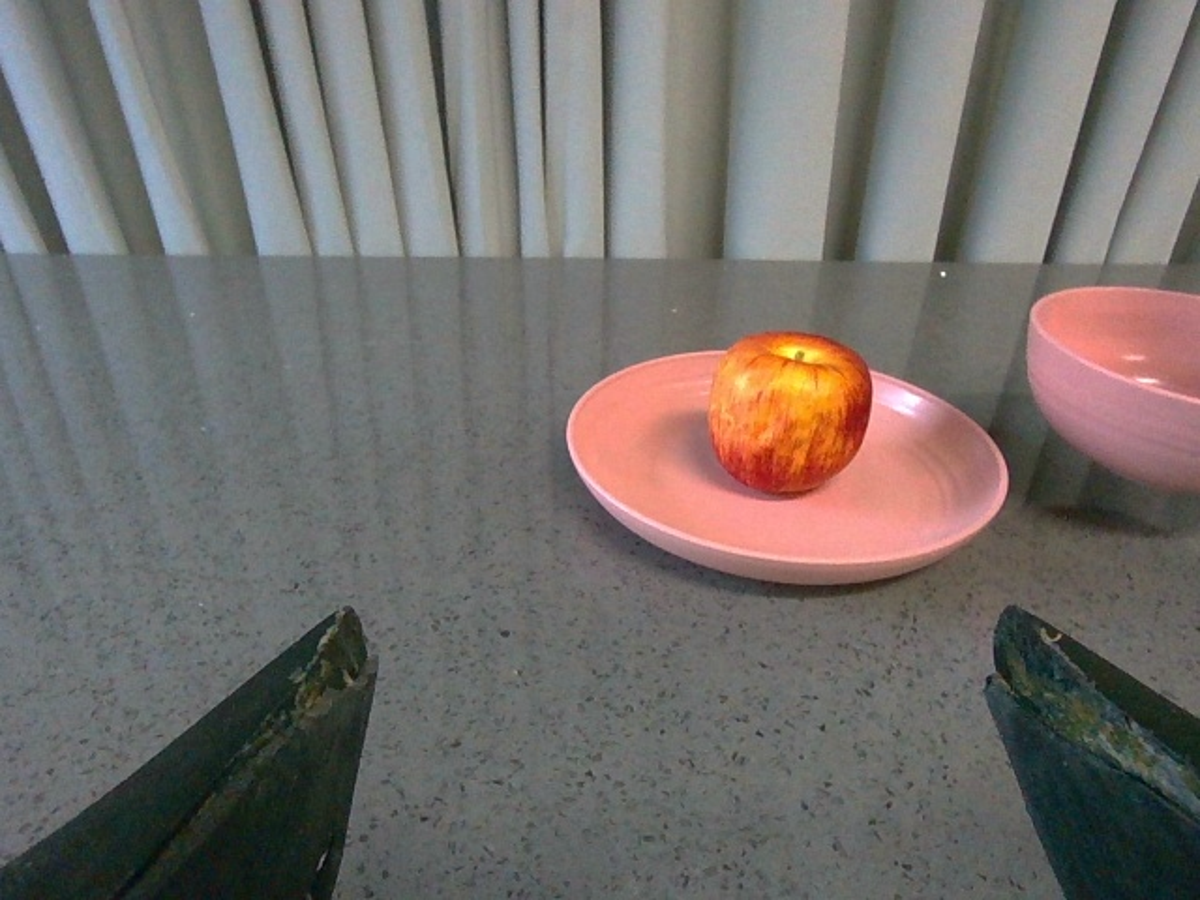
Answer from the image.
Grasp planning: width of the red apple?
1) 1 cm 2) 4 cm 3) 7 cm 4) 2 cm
3) 7 cm
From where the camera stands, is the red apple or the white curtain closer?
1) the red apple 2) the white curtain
1) the red apple
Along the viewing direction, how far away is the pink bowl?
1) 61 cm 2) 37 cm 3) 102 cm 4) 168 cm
2) 37 cm
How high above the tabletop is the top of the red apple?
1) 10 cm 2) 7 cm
2) 7 cm
